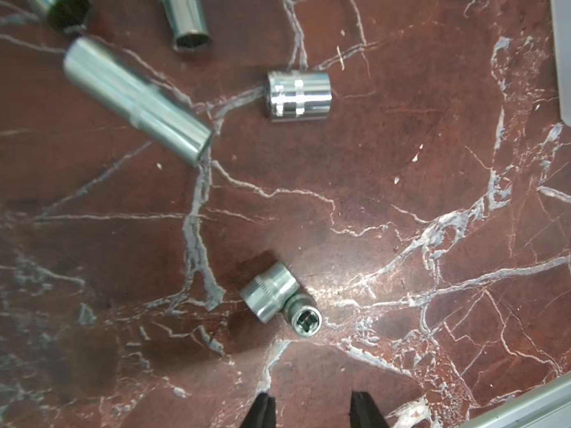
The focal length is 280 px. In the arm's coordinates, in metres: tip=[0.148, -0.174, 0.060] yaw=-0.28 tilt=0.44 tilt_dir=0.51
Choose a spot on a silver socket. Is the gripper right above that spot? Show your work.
Silver socket: pixel (270, 289)
Where the gripper would land: (281, 335)
Offset right in the picture ≈ -0.007 m
Offset up in the picture ≈ 0.029 m
Picture right, in the arm's axes = (cos(yaw), sin(yaw)) = (cos(-0.28), sin(-0.28)) = (0.961, -0.276)
Picture up, in the arm's axes = (-sin(yaw), cos(yaw)) = (0.276, 0.961)
Move = offset right × picture right + offset up × picture up = -0.007 × (0.961, -0.276) + 0.029 × (0.276, 0.961) = (0.001, 0.030) m
Target = tip + move = (0.148, -0.174) + (0.001, 0.030) = (0.149, -0.144) m
Length of the move = √(0.001² + 0.030²) = 0.030 m
Lined up (within 0.02 m)? 0.030 ≥ 0.02, so no
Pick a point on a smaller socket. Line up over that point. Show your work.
Smaller socket: pixel (303, 315)
Where the gripper would land: (281, 335)
Offset right in the picture ≈ 0.006 m
Offset up in the picture ≈ 0.018 m
Picture right, in the arm's axes = (cos(yaw), sin(yaw)) = (cos(-0.28), sin(-0.28)) = (0.961, -0.276)
Picture up, in the arm's axes = (-sin(yaw), cos(yaw)) = (0.276, 0.961)
Move = offset right × picture right + offset up × picture up = 0.006 × (0.961, -0.276) + 0.018 × (0.276, 0.961) = (0.011, 0.016) m
Target = tip + move = (0.148, -0.174) + (0.011, 0.016) = (0.159, -0.158) m
Length of the move = √(0.011² + 0.016²) = 0.019 m
Already lined up (within 0.02 m)? 0.019 < 0.02, so yes
